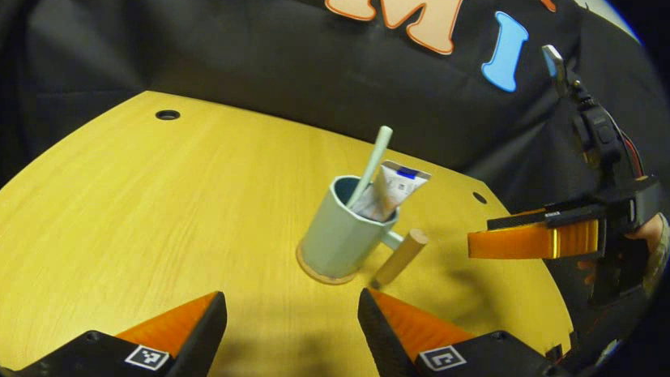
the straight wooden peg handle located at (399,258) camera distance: 25.7 cm
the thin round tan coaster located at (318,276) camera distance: 28.2 cm
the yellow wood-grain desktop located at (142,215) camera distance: 24.3 cm
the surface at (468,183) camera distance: 80.7 cm
